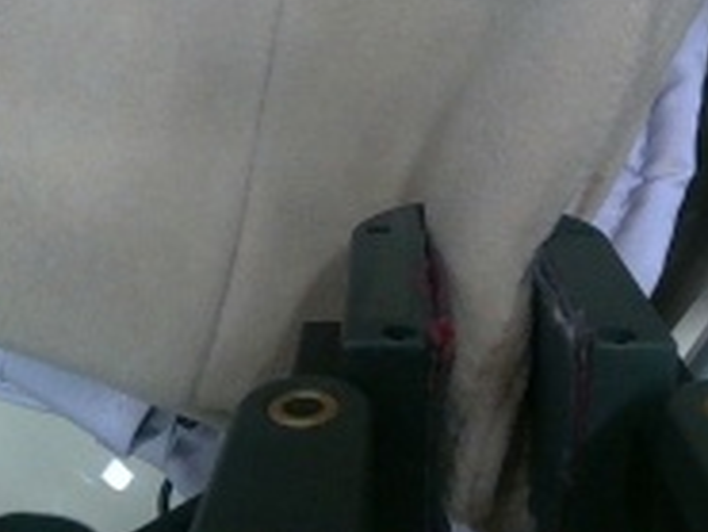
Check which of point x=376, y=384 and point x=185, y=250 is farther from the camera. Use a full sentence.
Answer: Of the two, point x=376, y=384 and point x=185, y=250, the farther is point x=185, y=250.
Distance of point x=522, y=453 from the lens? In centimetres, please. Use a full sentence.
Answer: The depth of point x=522, y=453 is 9.1 cm.
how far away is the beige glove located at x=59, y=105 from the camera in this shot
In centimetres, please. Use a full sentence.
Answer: Judging by eye, the beige glove located at x=59, y=105 is 9.7 cm from the camera.
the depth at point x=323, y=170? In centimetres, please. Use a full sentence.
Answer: The camera is separated from point x=323, y=170 by 10.0 cm.
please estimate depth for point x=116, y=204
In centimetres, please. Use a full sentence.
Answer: The z-distance from the camera to point x=116, y=204 is 9.6 cm.
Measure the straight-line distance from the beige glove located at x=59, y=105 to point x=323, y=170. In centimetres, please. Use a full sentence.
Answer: Measured in 3D, the distance from the beige glove located at x=59, y=105 to point x=323, y=170 is 3.1 cm.
